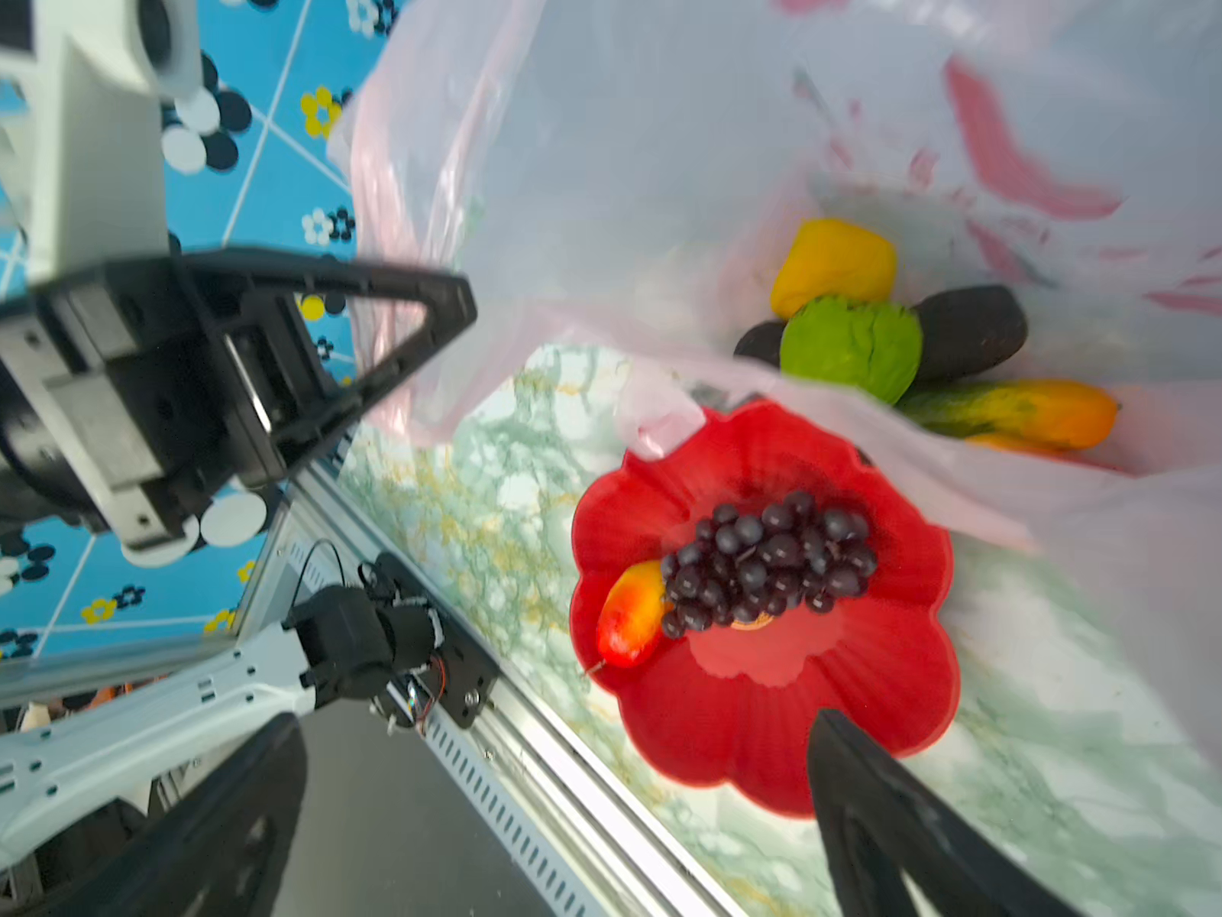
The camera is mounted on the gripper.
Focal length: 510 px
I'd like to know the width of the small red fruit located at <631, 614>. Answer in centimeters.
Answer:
4.4 cm
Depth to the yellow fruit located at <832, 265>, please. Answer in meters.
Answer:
0.321 m
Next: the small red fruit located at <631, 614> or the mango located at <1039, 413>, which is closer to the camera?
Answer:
the mango
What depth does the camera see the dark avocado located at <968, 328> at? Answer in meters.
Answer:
0.289 m
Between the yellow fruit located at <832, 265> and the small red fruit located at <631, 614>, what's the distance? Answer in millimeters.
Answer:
256 mm
